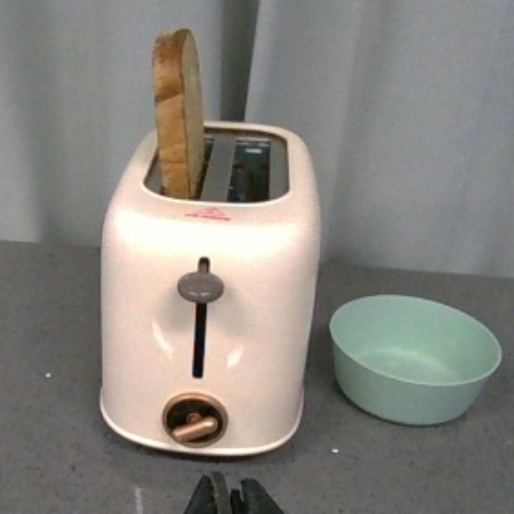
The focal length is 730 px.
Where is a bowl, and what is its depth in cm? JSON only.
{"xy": [412, 357], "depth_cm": 57.7}
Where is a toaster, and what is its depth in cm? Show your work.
Location: (209, 278)
Opposite edges: (101, 289), (313, 289)
Apparent span = 313 - 101 = 212 px
Real span ≈ 12.1 cm
Distance from the camera = focal length · real span / apparent span = 730 · 12.1 / 212 = 41.7 cm
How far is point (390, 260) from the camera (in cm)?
72.6
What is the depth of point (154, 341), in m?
0.42
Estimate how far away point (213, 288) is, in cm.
37.6
